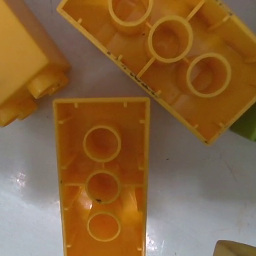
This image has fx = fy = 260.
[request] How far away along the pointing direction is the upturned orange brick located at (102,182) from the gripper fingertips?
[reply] 0.015 meters.
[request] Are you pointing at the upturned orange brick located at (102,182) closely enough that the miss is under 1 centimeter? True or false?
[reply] False.
